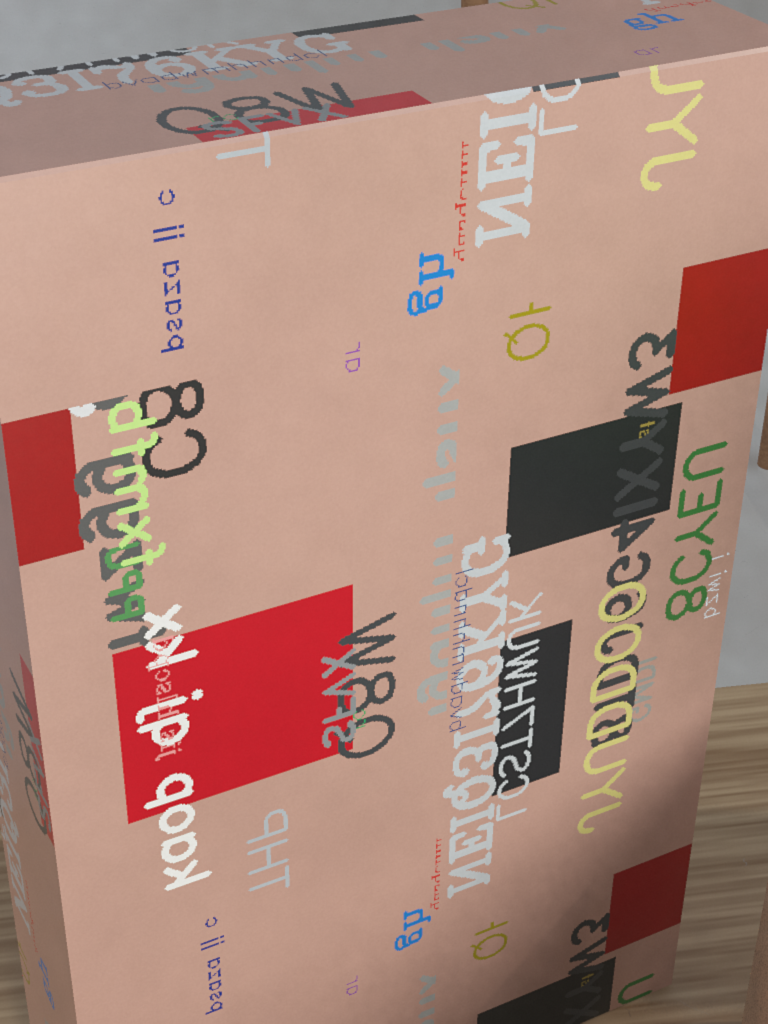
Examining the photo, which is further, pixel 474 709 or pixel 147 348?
pixel 474 709

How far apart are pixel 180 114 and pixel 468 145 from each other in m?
0.06

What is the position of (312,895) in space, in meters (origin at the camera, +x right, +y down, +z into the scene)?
(-0.018, 0.096, 0.428)

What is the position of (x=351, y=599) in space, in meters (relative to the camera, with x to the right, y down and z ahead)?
(-0.007, 0.020, 0.385)

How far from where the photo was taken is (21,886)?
43.4cm

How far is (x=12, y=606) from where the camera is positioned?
35.4cm

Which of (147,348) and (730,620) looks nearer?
(147,348)

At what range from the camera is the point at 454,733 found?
1.389 feet

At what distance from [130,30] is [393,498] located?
130.27 inches

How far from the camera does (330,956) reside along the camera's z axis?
44.3 cm

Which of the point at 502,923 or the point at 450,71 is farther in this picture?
the point at 502,923

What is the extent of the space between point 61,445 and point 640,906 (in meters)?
0.25

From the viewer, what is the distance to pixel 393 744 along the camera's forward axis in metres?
0.41

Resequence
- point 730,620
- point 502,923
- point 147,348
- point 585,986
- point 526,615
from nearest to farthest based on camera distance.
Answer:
point 147,348 < point 526,615 < point 502,923 < point 585,986 < point 730,620

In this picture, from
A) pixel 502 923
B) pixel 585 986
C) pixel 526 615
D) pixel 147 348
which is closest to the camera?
pixel 147 348

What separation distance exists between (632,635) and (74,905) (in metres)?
0.15

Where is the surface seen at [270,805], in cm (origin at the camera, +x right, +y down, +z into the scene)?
(-2.7, 7.0, 40.5)

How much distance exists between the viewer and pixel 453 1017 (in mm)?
481

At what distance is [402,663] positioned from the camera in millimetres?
403

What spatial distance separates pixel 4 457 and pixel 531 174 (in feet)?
0.40

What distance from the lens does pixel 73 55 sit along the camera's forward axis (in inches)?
131.99

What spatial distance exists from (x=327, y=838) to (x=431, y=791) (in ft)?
0.10

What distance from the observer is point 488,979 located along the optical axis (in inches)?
18.92
